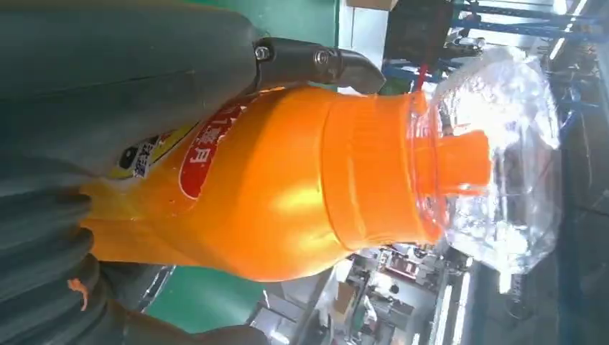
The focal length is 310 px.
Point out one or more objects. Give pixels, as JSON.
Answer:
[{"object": "bottle", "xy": [287, 180]}]

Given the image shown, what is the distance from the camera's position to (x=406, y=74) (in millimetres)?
2498
